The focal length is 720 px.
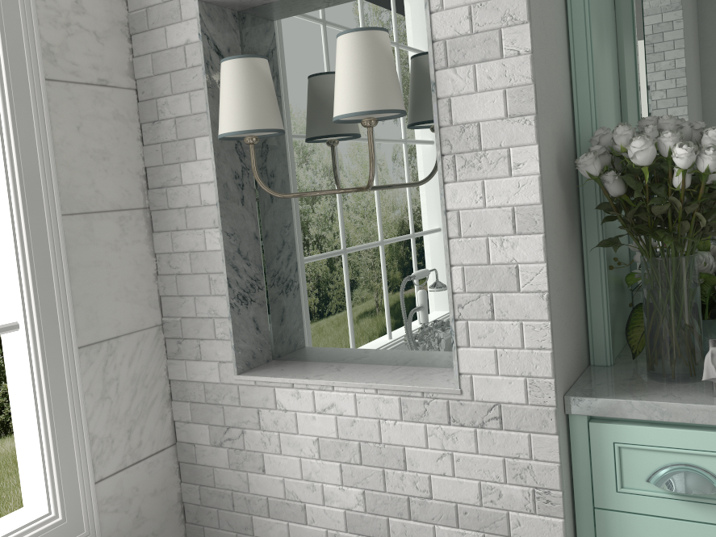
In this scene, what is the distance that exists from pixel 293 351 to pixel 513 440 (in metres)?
0.78

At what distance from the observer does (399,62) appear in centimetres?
193

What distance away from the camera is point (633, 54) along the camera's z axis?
2.20 metres

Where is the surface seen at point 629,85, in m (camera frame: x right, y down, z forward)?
(0.84, -0.57, 2.22)

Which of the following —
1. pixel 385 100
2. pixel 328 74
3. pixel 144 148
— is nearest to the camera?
pixel 385 100

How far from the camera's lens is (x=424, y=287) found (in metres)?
1.98

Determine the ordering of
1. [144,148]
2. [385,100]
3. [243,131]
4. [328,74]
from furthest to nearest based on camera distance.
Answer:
1. [144,148]
2. [328,74]
3. [243,131]
4. [385,100]

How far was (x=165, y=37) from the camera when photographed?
2.08 meters

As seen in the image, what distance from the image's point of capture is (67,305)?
6.30ft

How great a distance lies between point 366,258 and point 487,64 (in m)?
0.67

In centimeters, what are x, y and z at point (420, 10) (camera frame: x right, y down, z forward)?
(17, -68, 188)

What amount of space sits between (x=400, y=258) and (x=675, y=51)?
1049mm

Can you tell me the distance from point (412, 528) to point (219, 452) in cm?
65

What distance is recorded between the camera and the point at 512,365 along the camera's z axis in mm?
1702

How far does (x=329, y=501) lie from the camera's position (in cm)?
201

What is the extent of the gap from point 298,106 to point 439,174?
59 centimetres

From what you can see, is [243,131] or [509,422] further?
[243,131]

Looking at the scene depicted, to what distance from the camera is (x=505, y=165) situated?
1.64 meters

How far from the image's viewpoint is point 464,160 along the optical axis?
169cm

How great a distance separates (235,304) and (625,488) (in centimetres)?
115

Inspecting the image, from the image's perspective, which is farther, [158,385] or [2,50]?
[158,385]

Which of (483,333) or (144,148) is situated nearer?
(483,333)

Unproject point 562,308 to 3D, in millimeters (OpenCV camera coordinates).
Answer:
(494, 95, 1745)
